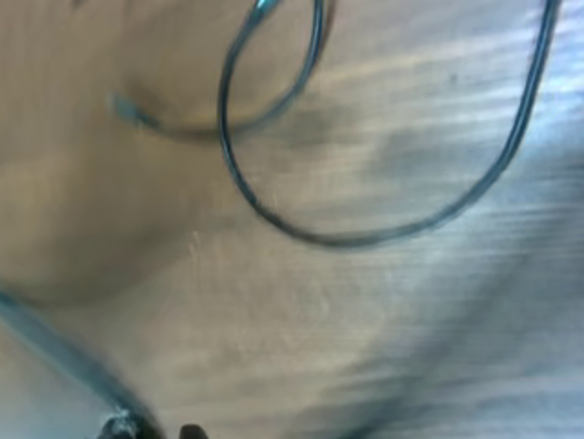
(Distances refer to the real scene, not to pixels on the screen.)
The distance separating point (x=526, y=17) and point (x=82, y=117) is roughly 29.4cm.
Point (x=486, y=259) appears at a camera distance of 31.5cm.
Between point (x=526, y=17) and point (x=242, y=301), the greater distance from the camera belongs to point (x=242, y=301).
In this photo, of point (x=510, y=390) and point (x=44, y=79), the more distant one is point (x=44, y=79).
